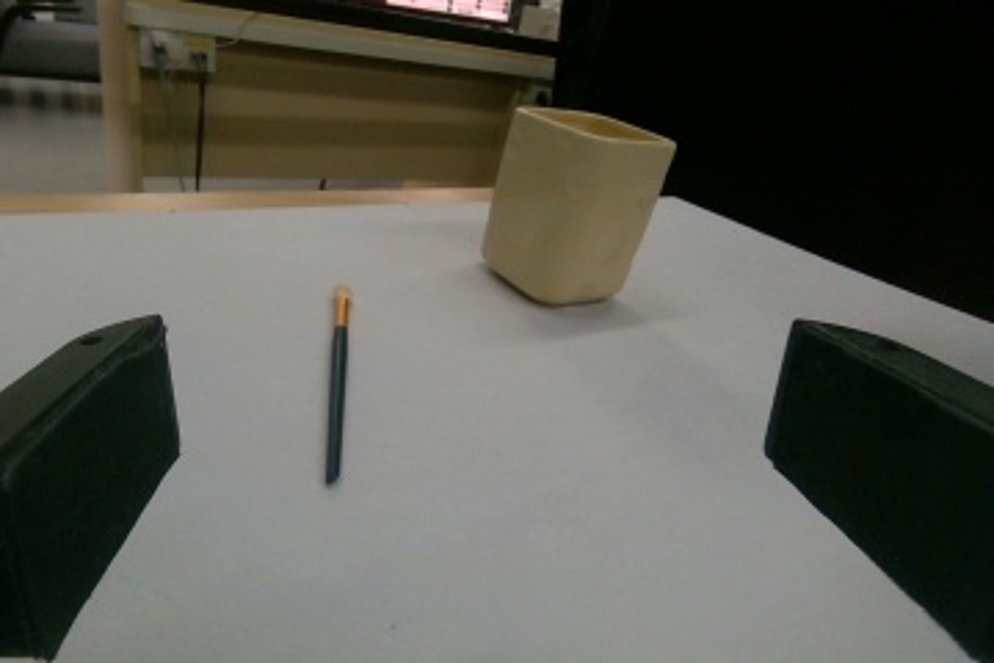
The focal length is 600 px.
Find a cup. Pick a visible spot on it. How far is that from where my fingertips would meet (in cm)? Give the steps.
Where the fingertips would meet: pixel (462, 342), depth ~ 11.2 cm
Cup: pixel (586, 161), depth ~ 34.2 cm
Ahead = object depth - fingertip depth = 34.2 - 11.2 = 23.0 cm
Right of the fingertips ~ 9.2 cm
Down from the fingertips ~ -9.9 cm
Total distance = sqrt(ahead**2 + right**2 + down**2) = sqrt(23.0**2 + 9.2**2 + (-9.9)**2) = 26.7 cm
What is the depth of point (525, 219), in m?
0.384
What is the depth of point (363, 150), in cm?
185.3
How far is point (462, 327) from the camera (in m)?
0.356
